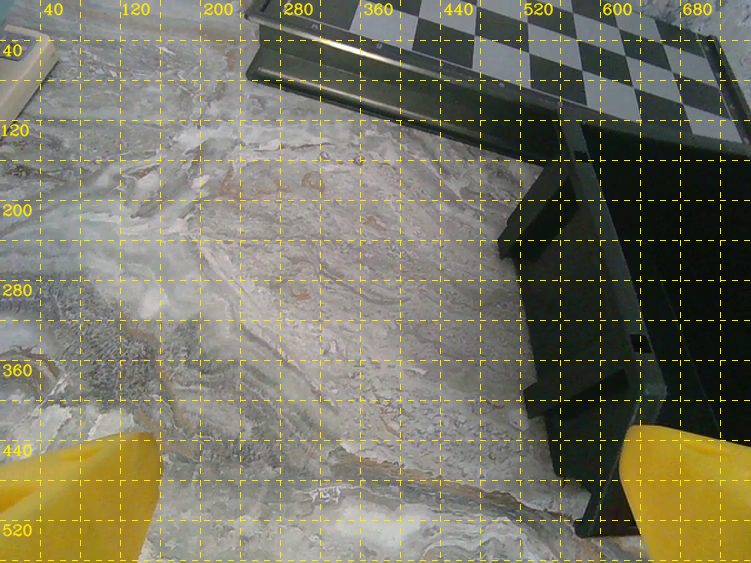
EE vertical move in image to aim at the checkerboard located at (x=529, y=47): Up
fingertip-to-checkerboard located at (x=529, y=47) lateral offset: Right by 10 centimeters
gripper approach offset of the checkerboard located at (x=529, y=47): 29 centimeters
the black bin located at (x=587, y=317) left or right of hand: Right
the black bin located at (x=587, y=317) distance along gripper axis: 10 centimeters
